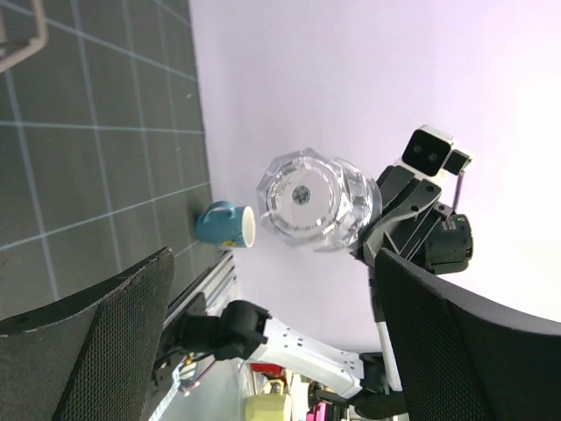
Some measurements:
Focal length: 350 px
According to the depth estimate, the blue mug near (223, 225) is 0.665 m from the camera.
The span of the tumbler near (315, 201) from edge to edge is 0.083 m.
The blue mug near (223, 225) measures 0.122 m across.
